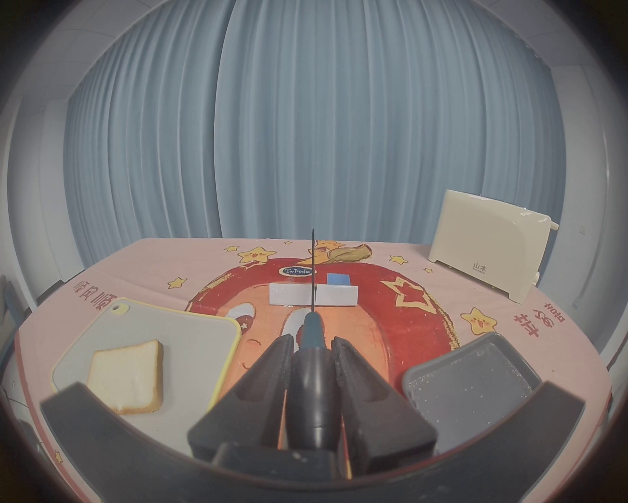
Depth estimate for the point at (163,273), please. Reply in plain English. The camera is 11 inches from the point at (163,273).
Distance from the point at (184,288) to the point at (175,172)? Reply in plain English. Looks like 40 inches.
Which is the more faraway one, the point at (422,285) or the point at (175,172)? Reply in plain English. I'd go with the point at (175,172).
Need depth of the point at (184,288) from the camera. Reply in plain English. Estimated at 9 inches.
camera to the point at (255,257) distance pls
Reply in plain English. About 14 inches.
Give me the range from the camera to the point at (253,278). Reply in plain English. 11 inches, roughly.
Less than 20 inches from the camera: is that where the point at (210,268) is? yes
